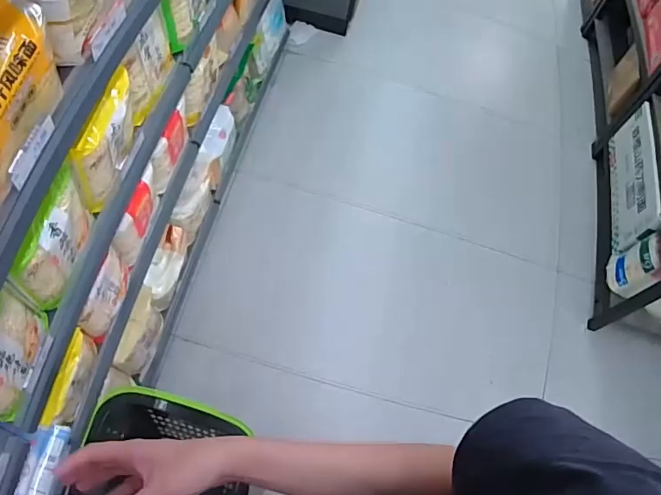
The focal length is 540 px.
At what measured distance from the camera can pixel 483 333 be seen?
193.6 centimetres

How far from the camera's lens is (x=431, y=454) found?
434 mm

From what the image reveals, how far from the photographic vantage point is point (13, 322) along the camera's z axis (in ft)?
2.254

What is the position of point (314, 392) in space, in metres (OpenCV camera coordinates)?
(-0.047, 0.467, 1.686)

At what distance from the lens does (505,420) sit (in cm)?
34.7

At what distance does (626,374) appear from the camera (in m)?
1.809

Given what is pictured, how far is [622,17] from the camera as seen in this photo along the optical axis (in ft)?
7.143

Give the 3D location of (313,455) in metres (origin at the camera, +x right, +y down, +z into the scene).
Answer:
(-0.012, 0.176, 0.430)

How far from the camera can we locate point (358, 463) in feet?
1.414

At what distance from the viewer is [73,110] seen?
64.1 centimetres

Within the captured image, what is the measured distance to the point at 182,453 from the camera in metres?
0.425
